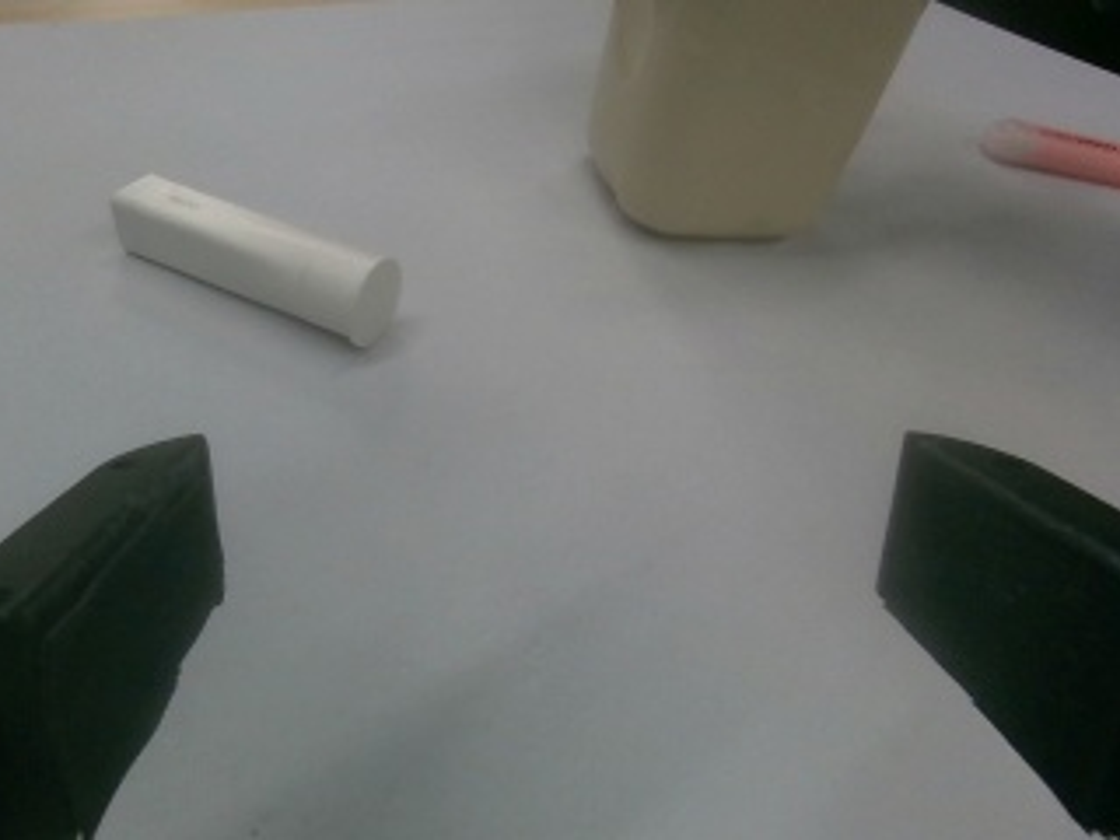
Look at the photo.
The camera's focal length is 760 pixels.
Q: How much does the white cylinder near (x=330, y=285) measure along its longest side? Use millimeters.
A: ~90 millimeters
